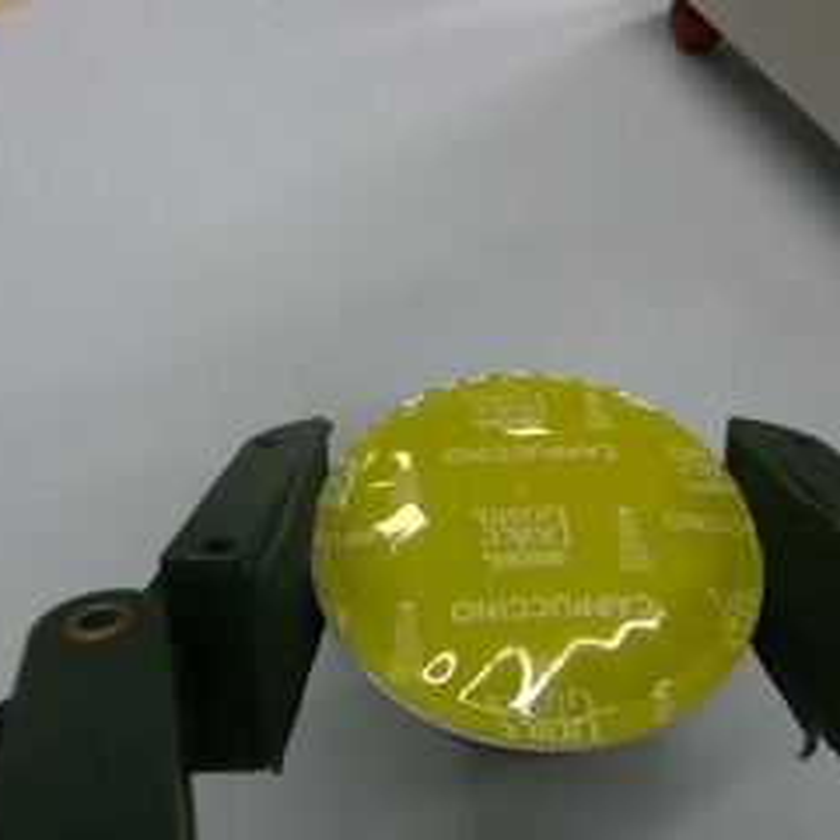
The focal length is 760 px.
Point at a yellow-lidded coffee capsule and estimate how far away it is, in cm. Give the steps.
Pixel: (540, 575)
Opposite edges: (316, 560), (757, 560)
Span in the image = 757 - 316 = 441 px
Actual span: about 5.1 cm
Distance = focal length * actual span / span in the image = 760 * 5.1 / 441 = 8.8 cm
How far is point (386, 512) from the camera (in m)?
0.091
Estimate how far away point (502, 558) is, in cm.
8.7
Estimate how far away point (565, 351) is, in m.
0.164
